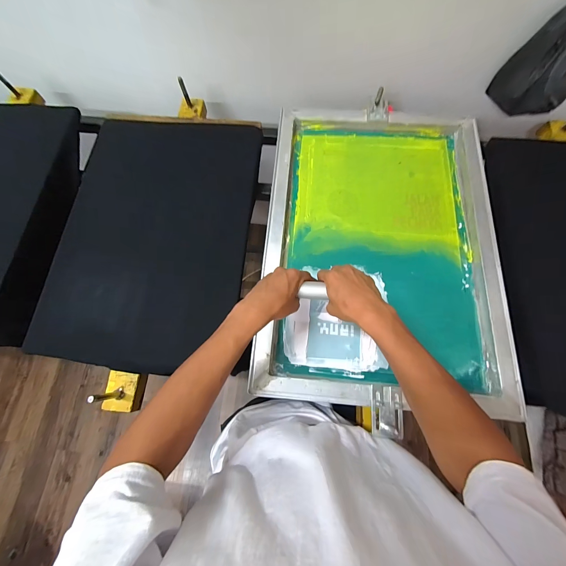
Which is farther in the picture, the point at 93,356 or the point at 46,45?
the point at 46,45

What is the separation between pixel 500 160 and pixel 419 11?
40.4 cm

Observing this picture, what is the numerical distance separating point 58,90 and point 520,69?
4.473 ft

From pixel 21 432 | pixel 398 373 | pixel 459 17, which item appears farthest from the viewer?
pixel 21 432

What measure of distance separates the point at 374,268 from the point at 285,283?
9.92 inches

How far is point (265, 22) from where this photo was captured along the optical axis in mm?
612

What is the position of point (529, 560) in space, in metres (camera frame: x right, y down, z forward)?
(0.188, 0.212, 0.202)

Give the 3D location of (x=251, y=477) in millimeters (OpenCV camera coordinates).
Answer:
(-39, 239, 326)

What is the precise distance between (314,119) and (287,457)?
739 mm

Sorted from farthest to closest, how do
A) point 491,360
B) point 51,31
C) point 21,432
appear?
point 21,432 → point 51,31 → point 491,360

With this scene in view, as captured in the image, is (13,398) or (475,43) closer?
(475,43)

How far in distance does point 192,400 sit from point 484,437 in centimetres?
31.4

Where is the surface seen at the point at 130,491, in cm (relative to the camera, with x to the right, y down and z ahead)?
(-13.6, 18.7, 23.7)

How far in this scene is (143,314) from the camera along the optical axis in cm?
53.9

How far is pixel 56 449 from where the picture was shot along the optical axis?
4.021 ft

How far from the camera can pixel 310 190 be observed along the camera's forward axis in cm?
61.6

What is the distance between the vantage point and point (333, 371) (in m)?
0.49

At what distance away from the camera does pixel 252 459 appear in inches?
14.57

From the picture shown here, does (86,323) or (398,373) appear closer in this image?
(398,373)

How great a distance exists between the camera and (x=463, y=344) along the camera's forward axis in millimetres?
503

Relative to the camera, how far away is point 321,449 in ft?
1.03

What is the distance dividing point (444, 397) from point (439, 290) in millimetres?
294

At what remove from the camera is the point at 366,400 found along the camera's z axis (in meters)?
0.45
